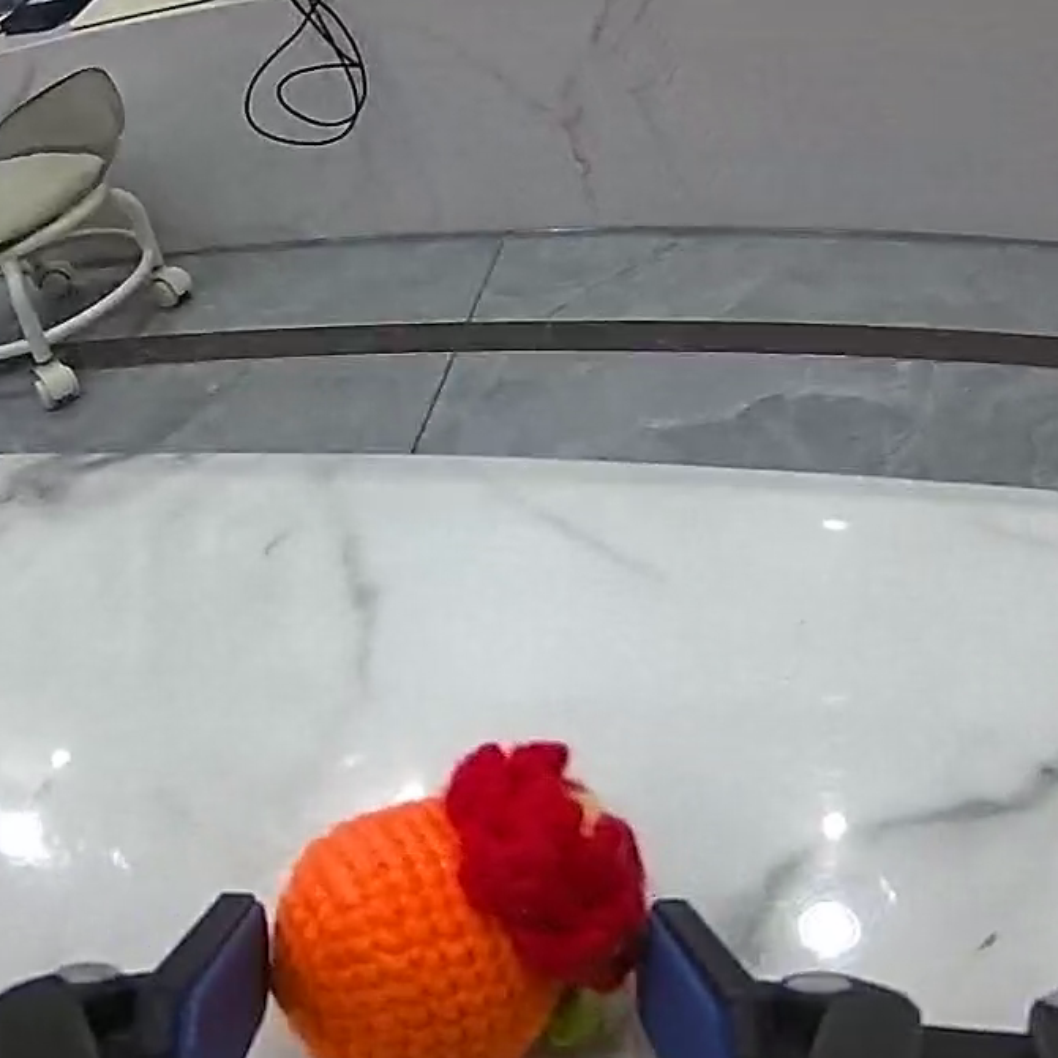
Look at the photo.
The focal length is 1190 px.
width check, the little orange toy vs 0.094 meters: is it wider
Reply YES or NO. NO.
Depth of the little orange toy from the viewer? Approximately 0.124 meters.
